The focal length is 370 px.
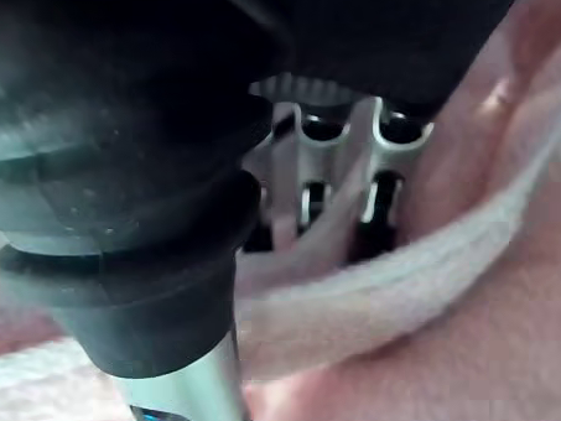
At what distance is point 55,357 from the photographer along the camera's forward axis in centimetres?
7.5

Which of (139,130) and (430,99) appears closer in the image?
(139,130)

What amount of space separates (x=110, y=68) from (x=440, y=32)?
0.06m

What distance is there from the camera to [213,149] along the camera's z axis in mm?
66

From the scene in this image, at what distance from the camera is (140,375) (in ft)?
0.20

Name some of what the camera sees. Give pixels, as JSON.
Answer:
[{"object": "towel", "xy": [491, 354]}]

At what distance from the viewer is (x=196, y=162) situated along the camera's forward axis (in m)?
0.06

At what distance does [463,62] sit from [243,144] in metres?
0.05

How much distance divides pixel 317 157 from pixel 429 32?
0.05m

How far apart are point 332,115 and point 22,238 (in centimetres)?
8.5

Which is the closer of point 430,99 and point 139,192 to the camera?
point 139,192

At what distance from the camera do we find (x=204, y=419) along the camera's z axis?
0.250 ft

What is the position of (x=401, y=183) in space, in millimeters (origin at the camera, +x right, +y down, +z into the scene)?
(38, -8, 118)

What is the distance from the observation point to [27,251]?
0.207 ft

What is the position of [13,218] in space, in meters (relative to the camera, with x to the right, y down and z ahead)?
(-0.043, 0.001, 0.061)

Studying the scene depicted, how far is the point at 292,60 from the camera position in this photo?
0.07m

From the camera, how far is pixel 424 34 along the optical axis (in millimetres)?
78
